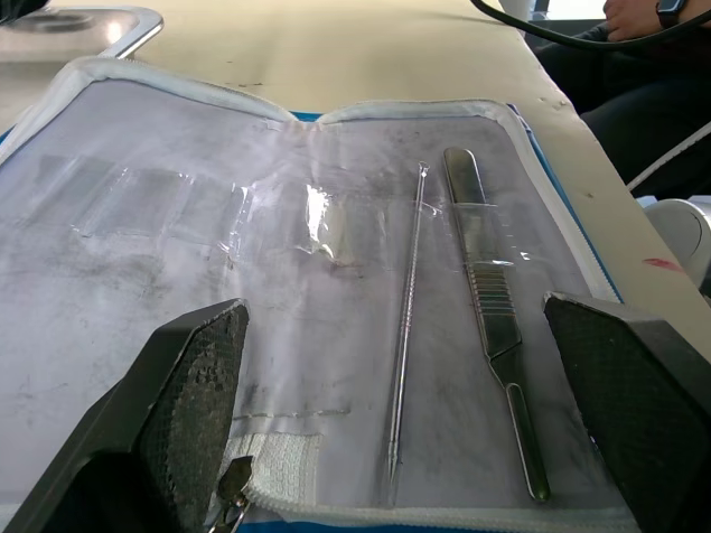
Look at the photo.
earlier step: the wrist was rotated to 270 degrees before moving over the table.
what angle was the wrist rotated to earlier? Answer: the wrist was rotated to 270 degrees.
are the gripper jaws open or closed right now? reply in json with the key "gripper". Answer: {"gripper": "open"}
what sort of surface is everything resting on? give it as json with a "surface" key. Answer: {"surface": "cream-coloured tabletop"}
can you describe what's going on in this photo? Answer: an unzipped case with a grey lining and blue edges lies open, with a thin metal probe-like tool and a flat metal handle tucked under a clear strip. black gripper jaws come in from the bottom corners. part of a metal tray shows at the top left, and a person with a watch is at the top right.
Where along the depth axis is the pack seen at (333,278), counting from the camera? Answer: 11.5 cm
